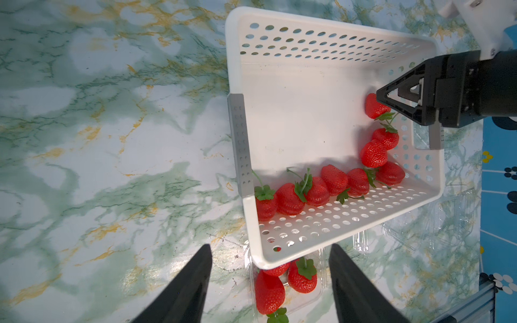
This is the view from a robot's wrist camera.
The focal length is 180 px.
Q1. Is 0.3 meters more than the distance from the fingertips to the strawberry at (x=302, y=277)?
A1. Yes

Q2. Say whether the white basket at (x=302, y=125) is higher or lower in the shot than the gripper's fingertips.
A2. Higher

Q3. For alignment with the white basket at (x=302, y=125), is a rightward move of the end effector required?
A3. Yes

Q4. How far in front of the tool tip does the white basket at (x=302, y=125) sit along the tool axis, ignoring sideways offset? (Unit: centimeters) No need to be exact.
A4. Around 19 centimeters

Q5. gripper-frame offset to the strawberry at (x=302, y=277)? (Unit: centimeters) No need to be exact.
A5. Right 5 centimeters, down 16 centimeters and forward 8 centimeters

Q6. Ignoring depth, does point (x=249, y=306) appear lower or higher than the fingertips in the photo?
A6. Lower

